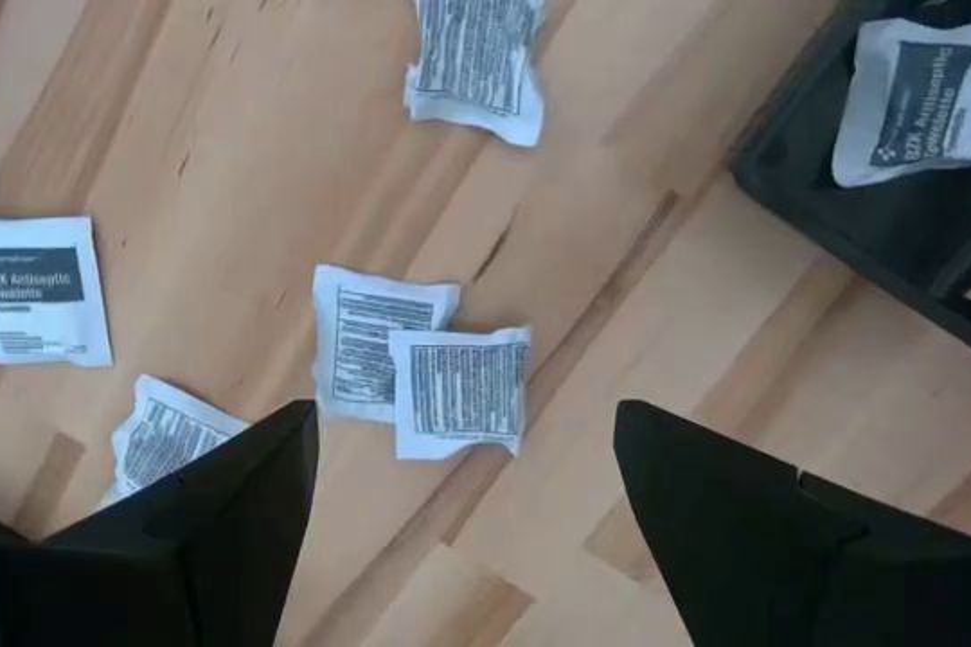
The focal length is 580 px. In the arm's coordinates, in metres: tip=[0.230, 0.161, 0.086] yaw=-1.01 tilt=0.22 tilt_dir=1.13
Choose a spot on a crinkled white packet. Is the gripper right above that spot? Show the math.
Crinkled white packet: at (461, 371)
Where the gripper would land: (483, 339)
Offset right in the picture ≈ -0.008 m
Offset up in the picture ≈ -0.011 m
Picture right, in the arm's axes = (cos(yaw), sin(yaw)) = (cos(-1.01), sin(-1.01)) = (0.532, -0.847)
Picture up, in the arm's axes = (-sin(yaw), cos(yaw)) = (0.847, 0.532)
Move = offset right × picture right + offset up × picture up = -0.008 × (0.532, -0.847) + (-0.011) × (0.847, 0.532) = (-0.014, 0.001) m
Target = tip + move = (0.230, 0.161) + (-0.014, 0.001) = (0.216, 0.162) m
Length of the move = √((-0.014)² + 0.001²) = 0.014 m
Lined up (within 0.02 m)? 0.014 < 0.02, so yes
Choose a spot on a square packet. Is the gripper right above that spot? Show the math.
Square packet: at (369, 306)
Where the gripper would land: (483, 339)
Offset right in the picture ≈ -0.042 m
Offset up in the picture ≈ 0.011 m
Picture right, in the arm's axes = (cos(yaw), sin(yaw)) = (cos(-1.01), sin(-1.01)) = (0.532, -0.847)
Picture up, in the arm's axes = (-sin(yaw), cos(yaw)) = (0.847, 0.532)
Move = offset right × picture right + offset up × picture up = -0.042 × (0.532, -0.847) + 0.011 × (0.847, 0.532) = (-0.013, 0.041) m
Target = tip + move = (0.230, 0.161) + (-0.013, 0.041) = (0.217, 0.202) m
Length of the move = √((-0.013)² + 0.041²) = 0.043 m
Lined up (within 0.02 m)? 0.043 ≥ 0.02, so no
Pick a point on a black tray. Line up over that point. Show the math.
Black tray: at (905, 227)
Where the gripper would land: (483, 339)
Offset right in the picture ≈ 0.133 m
Offset up in the picture ≈ 0.038 m
Picture right, in the arm's axes = (cos(yaw), sin(yaw)) = (cos(-1.01), sin(-1.01)) = (0.532, -0.847)
Picture up, in the arm's axes = (-sin(yaw), cos(yaw)) = (0.847, 0.532)
Move = offset right × picture right + offset up × picture up = 0.133 × (0.532, -0.847) + 0.038 × (0.847, 0.532) = (0.103, -0.092) m
Target = tip + move = (0.230, 0.161) + (0.103, -0.092) = (0.333, 0.069) m
Length of the move = √(0.103² + (-0.092)²) = 0.138 m
Lined up before moving (within 0.02 m)? 0.138 ≥ 0.02, so no
